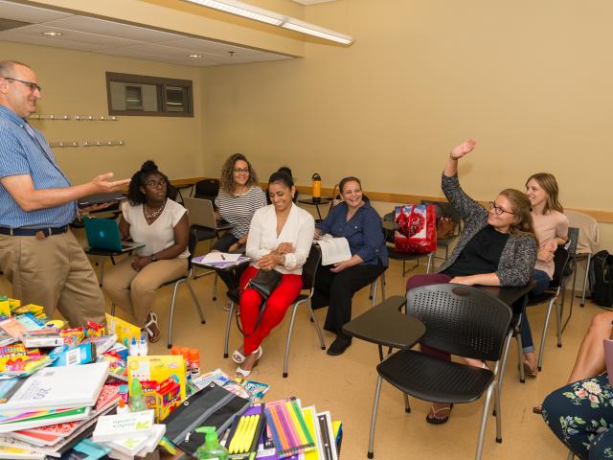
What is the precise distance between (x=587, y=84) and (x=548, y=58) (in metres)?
0.44

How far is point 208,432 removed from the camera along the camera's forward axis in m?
1.18

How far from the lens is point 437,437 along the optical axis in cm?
245

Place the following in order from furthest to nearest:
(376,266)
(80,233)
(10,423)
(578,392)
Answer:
(80,233) > (376,266) > (578,392) > (10,423)

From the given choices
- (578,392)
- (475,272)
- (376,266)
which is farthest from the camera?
(376,266)

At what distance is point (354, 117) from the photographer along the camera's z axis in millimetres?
5785

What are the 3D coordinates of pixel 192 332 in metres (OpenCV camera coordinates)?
(-0.93, 0.83, 3.73)

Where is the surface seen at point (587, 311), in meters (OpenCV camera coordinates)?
(2.57, 0.75, 4.21)

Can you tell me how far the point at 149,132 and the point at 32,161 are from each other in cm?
438

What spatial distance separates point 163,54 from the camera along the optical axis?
5871mm

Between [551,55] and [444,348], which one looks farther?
[551,55]

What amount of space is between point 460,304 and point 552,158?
3.06 m

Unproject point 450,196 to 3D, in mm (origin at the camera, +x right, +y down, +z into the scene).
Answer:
(1003, -230, 3209)

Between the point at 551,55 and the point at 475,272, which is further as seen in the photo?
the point at 551,55

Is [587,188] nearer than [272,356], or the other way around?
[272,356]

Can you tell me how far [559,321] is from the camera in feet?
11.6

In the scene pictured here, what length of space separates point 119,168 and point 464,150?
470 cm

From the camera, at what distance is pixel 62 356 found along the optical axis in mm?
1533

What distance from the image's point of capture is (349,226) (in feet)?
12.2

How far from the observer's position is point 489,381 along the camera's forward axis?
207 cm

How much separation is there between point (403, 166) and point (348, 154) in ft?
2.58

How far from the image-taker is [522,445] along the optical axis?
2379 mm

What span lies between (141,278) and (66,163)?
297 centimetres
